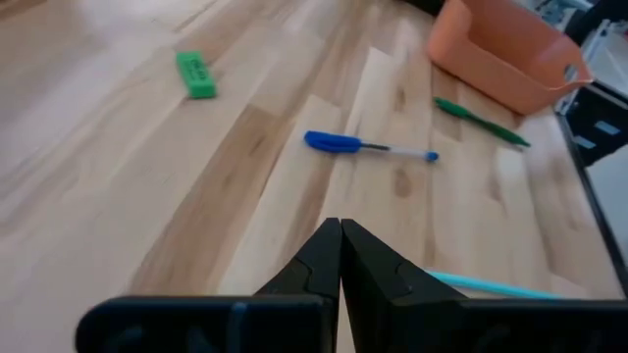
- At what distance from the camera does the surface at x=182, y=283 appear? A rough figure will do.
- 0.17 metres
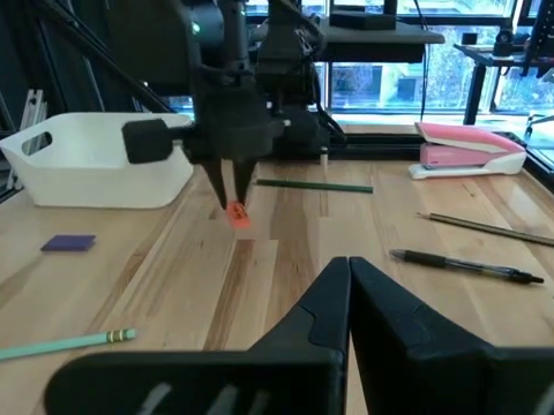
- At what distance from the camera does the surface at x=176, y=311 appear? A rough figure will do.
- 0.33 metres
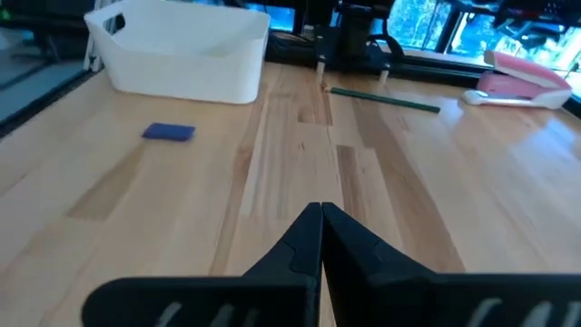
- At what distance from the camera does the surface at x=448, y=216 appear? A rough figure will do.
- 0.26 metres
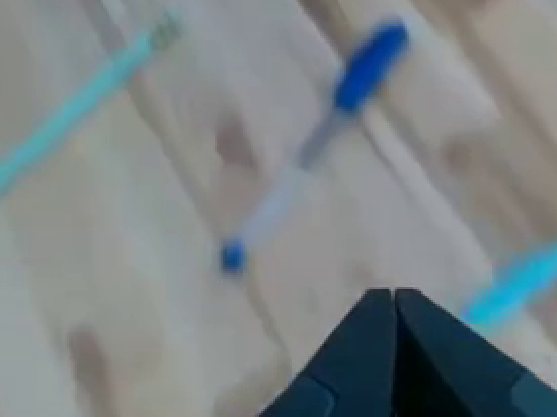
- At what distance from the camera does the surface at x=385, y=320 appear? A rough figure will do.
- 0.09 metres
